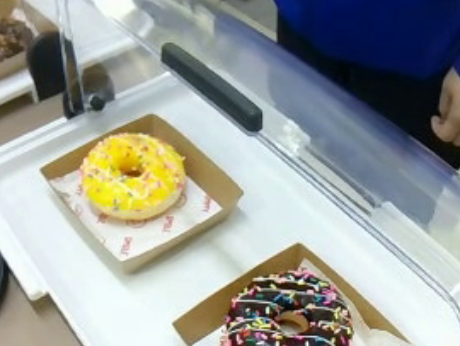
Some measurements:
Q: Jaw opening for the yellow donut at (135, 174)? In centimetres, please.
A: 9.2
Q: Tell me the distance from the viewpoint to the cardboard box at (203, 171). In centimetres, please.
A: 56.4
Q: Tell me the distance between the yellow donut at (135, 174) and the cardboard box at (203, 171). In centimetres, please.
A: 6.2
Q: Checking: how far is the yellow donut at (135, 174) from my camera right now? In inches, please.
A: 22.0
